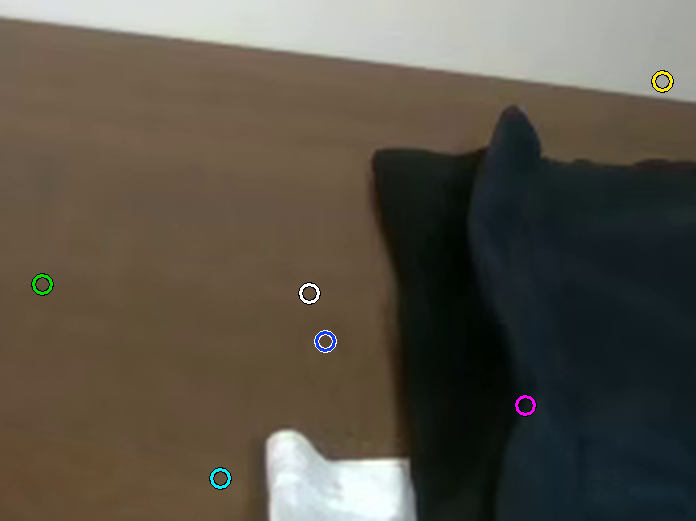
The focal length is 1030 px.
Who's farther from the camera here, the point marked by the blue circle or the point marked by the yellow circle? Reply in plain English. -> Ranking the point marked by the blue circle and the point marked by the yellow circle by depth, the farther comes out as the point marked by the yellow circle.
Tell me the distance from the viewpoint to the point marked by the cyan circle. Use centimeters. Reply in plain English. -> Judging by eye, the point marked by the cyan circle is 33.6cm from the camera.
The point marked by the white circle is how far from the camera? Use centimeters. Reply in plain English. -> The point marked by the white circle has a depth from the camera of 42.4cm.
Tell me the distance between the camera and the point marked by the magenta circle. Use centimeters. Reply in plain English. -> The point marked by the magenta circle appears at a camera distance of 30.5cm.
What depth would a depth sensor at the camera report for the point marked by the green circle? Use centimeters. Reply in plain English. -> The point marked by the green circle has a depth from the camera of 41.1cm.
